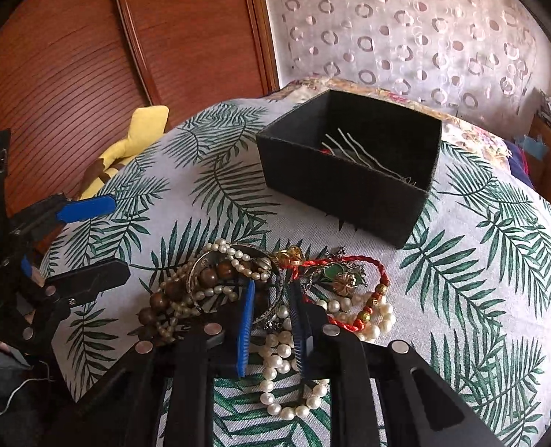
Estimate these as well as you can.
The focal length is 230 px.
quick check: point column 359, row 136 or point column 396, row 80 closer to cam?
Answer:
Point column 359, row 136.
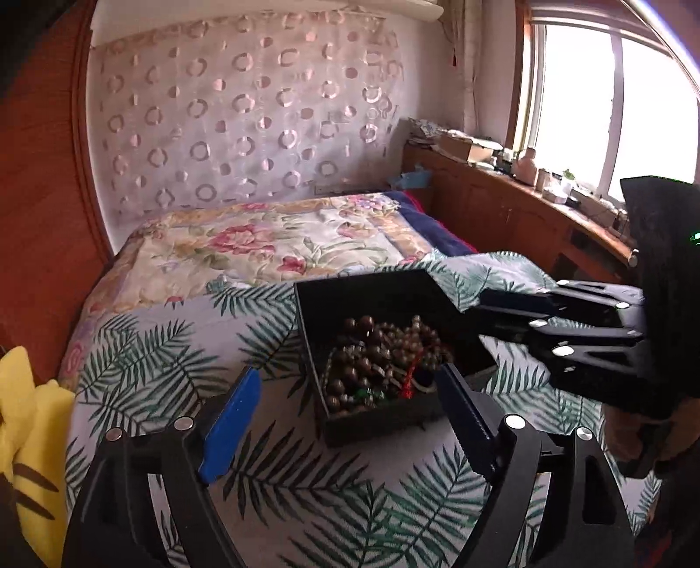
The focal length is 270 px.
quick check: point column 394, row 165 or point column 270, row 208 closer to cam?
Answer:
Point column 270, row 208.
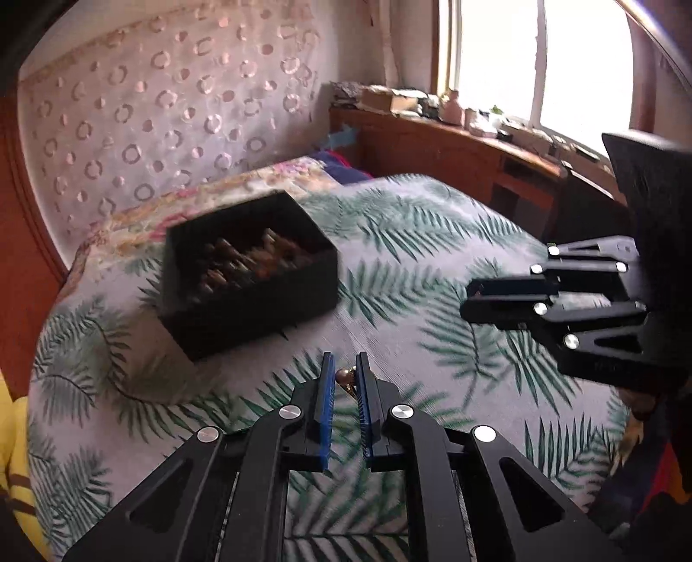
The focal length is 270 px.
quick check: point column 384, row 194 or point column 226, row 91 closer to cam?
Answer:
Point column 384, row 194.
